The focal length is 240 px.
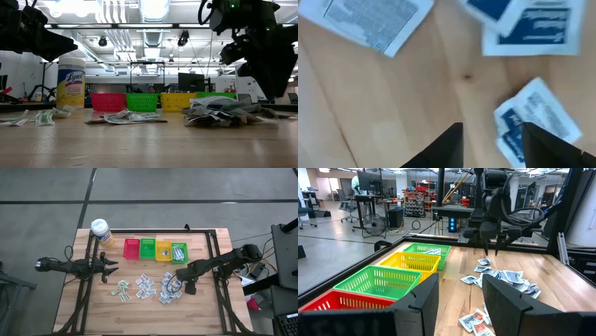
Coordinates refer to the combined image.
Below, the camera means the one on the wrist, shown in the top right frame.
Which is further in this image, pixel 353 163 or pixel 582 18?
pixel 353 163

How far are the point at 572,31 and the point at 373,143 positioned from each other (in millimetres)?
152

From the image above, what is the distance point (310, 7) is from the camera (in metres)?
0.129

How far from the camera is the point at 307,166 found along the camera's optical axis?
20.3cm

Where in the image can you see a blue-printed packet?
(539, 119)

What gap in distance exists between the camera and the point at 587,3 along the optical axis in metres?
0.114

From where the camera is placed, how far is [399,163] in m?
0.179

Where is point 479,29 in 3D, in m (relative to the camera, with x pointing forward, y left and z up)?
(0.133, -0.019, 0.030)

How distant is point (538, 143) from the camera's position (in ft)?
0.266

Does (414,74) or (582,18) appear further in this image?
(414,74)

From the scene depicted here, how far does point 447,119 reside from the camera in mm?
157

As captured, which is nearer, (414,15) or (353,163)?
(414,15)

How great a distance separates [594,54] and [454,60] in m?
0.079

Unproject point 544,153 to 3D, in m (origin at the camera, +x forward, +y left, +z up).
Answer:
(0.076, -0.033, -0.023)

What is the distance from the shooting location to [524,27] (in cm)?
12.5

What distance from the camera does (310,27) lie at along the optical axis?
158mm

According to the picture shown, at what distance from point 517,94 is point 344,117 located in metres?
0.122

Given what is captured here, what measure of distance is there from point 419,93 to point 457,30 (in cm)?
4.7
